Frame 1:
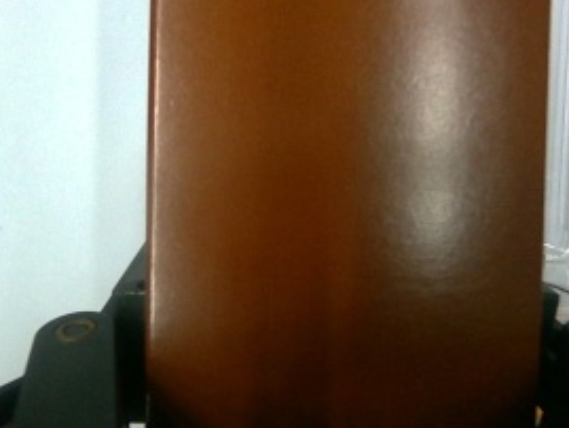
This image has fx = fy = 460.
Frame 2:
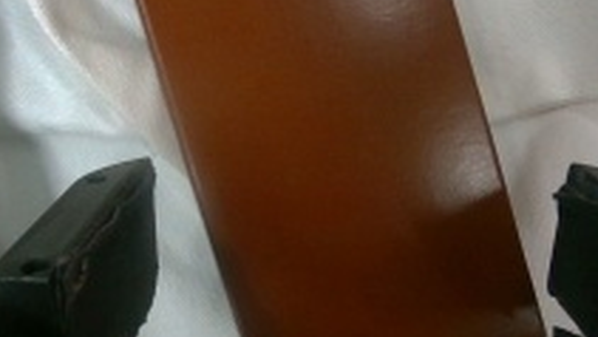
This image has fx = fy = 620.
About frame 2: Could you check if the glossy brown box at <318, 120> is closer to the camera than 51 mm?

no

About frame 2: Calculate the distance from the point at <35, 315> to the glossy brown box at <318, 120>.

52 mm

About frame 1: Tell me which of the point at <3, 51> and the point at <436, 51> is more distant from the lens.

the point at <3, 51>

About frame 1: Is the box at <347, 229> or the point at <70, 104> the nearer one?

the box at <347, 229>

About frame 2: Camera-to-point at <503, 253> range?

103 mm

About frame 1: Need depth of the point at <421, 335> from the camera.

70 mm

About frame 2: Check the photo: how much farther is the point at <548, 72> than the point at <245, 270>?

51 mm

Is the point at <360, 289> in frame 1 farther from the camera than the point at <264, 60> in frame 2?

no

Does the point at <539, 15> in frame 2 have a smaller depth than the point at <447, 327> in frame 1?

no

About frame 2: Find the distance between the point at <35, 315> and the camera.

66 mm

